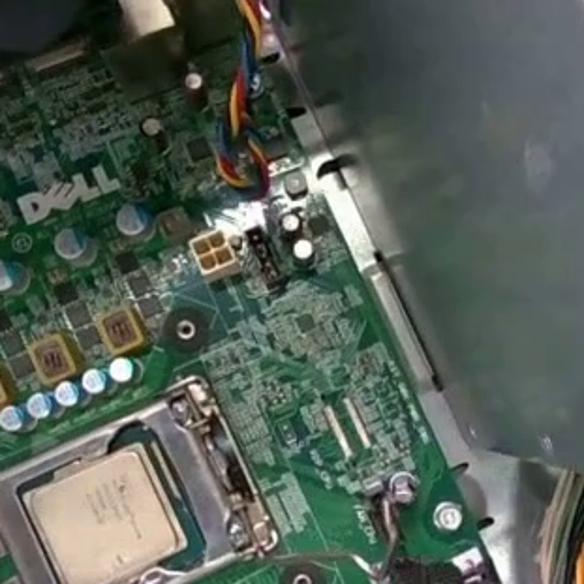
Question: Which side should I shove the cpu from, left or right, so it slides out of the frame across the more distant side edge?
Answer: left

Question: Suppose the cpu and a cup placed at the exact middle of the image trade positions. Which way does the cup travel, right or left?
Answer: left

